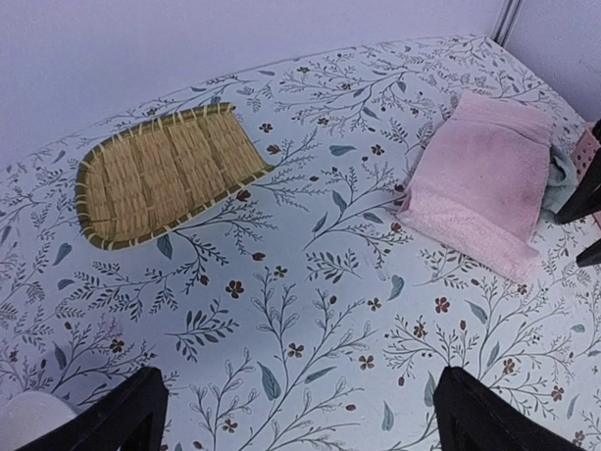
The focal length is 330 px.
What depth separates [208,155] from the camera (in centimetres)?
36.2

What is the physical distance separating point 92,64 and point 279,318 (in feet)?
1.303

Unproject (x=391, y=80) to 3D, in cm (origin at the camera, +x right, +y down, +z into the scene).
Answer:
(14.3, -22.6, 47.7)

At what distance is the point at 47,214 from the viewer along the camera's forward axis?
0.336m

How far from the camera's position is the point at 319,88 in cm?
45.6

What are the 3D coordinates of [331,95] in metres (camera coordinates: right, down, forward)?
(0.045, -0.184, 0.449)

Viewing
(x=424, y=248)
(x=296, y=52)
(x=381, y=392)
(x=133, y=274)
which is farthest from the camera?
(x=296, y=52)

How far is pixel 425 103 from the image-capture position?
0.452 m

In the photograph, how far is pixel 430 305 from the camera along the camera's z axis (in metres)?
0.297

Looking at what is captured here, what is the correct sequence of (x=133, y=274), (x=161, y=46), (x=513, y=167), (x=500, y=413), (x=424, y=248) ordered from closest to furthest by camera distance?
1. (x=500, y=413)
2. (x=133, y=274)
3. (x=424, y=248)
4. (x=513, y=167)
5. (x=161, y=46)

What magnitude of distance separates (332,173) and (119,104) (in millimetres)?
327

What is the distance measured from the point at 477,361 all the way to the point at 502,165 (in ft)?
0.804

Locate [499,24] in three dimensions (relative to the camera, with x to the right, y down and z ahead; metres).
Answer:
(0.476, -0.479, 0.599)

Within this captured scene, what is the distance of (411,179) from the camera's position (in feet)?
1.181

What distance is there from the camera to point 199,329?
0.280m

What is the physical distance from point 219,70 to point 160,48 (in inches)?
3.96

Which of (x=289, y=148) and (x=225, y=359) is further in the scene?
(x=289, y=148)

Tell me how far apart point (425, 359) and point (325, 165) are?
0.771 ft

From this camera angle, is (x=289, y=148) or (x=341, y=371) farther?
(x=289, y=148)

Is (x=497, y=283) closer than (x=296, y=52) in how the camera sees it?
Yes

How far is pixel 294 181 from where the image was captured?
1.204 feet

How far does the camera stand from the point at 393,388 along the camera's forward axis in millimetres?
258

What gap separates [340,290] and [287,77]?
33.1 centimetres
